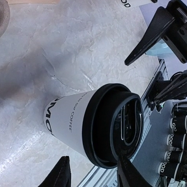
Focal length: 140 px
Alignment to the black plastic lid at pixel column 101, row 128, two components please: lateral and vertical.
The offset is 0.7cm to the right and 1.5cm up.
